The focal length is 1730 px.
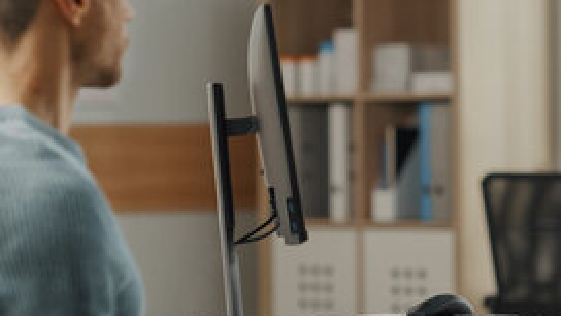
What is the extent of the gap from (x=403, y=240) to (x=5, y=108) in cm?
375

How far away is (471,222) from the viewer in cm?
531

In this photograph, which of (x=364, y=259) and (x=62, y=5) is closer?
(x=62, y=5)

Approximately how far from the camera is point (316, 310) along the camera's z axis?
5611 millimetres

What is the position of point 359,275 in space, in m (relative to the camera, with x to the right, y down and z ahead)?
(0.25, 0.38, 5.52)

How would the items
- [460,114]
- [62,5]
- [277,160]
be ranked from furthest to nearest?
[460,114], [277,160], [62,5]

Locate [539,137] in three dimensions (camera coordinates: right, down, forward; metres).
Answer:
(0.83, -0.07, 5.54)

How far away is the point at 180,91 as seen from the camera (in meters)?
5.83

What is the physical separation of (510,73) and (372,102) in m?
0.45

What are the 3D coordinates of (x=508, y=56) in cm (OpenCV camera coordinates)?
(72, -32, 544)

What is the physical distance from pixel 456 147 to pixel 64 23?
359 centimetres

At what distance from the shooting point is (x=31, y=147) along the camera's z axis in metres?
1.67

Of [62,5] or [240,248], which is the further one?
[240,248]

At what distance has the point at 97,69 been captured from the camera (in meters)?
1.83

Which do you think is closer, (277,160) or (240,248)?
(277,160)

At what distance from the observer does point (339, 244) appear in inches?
219

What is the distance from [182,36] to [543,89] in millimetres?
1221

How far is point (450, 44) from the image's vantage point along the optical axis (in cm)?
541

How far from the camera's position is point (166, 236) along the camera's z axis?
19.0 ft

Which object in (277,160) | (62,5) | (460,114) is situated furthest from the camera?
(460,114)

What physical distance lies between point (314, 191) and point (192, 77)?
0.57 meters

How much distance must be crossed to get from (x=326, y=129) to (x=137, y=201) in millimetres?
665

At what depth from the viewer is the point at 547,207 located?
4.45m
